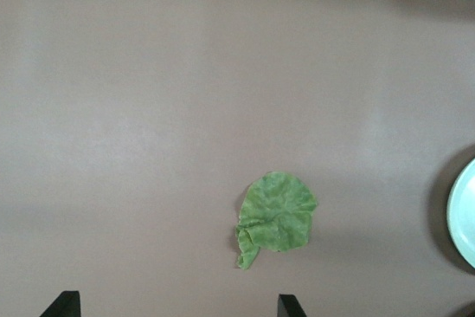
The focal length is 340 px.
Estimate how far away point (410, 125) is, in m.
0.471
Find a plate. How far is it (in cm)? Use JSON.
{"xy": [460, 215], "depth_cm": 46.3}
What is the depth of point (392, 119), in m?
0.472
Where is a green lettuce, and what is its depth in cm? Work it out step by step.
Pixel: (279, 203)
Endpoints: (239, 214), (309, 231)
Size in pixels = √((309 - 239)² + (231 - 214)²) = 72 px
Actual size ≈ 10.4 cm
Depth = focal length × actual size / size in pixels = 340 × 10.4 / 72 = 49.1 cm
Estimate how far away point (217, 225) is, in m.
0.494
